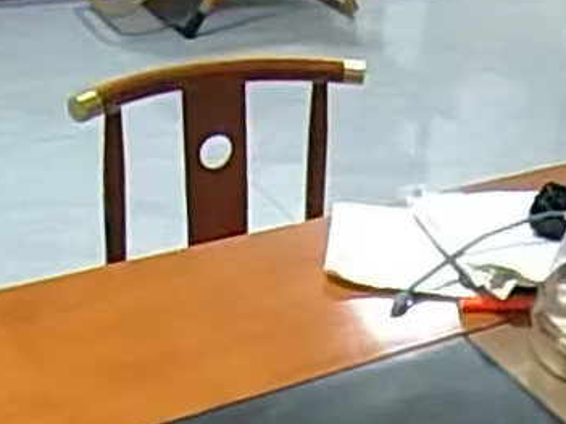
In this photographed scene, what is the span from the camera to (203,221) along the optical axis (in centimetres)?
157.3

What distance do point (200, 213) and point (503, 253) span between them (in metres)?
0.596

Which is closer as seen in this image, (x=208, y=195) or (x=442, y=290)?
(x=442, y=290)

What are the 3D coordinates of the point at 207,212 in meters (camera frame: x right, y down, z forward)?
(-0.112, 0.000, 1.561)

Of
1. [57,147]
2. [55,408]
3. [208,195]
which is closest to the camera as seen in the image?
[55,408]

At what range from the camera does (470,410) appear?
0.871 m

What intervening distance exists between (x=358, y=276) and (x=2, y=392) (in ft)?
1.165

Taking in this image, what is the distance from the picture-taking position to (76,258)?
102.20 inches

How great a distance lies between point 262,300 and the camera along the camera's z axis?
39.28 inches

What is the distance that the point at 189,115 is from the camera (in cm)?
144.2

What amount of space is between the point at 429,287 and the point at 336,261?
95 mm

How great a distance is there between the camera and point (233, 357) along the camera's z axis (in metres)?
0.915

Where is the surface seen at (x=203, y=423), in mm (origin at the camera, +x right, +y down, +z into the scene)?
(-63, 168, 836)

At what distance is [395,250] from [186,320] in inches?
9.65

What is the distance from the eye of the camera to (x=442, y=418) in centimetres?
86.1

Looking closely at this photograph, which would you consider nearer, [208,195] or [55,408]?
[55,408]

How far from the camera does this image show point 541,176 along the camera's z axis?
124.5 cm

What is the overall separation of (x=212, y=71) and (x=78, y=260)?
4.344 ft

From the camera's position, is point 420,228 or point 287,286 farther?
point 420,228

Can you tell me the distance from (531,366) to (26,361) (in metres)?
0.435

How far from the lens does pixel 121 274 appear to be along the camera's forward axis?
1012 millimetres

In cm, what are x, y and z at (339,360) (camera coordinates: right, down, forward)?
(5.0, 13.0, 92.4)

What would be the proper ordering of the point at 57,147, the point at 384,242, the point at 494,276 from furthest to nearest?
the point at 57,147 > the point at 384,242 > the point at 494,276
